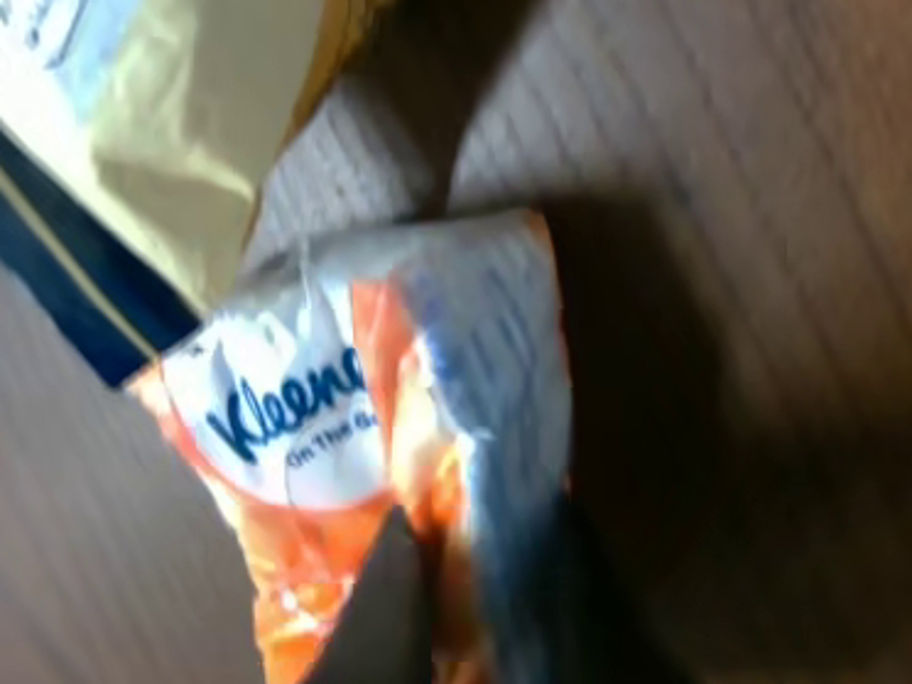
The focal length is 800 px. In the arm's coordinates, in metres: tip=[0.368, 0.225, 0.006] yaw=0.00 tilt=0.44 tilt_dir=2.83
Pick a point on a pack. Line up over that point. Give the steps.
Pack: pixel (329, 440)
Spot straight below the gripper: (512, 496)
Error right in the image ≈ -0.014 m
Error up in the image ≈ 0.017 m
Image right, in the arm's axes = (cos(yaw), sin(yaw)) = (cos(0.00), sin(0.00)) = (1.000, 0.000)
Image up, in the arm's axes = (-sin(yaw), cos(yaw)) = (0.000, 1.000)
Move = error right × image right + error up × image up = -0.014 × (1.000, 0.000) + 0.017 × (0.000, 1.000) = (-0.014, 0.017) m
New position = tip + move = (0.368, 0.225) + (-0.014, 0.017) = (0.354, 0.242) m
Length of the move = √((-0.014)² + 0.017²) = 0.022 m
Lined up to begin with (within 0.02 m)? 0.022 ≥ 0.02, so no
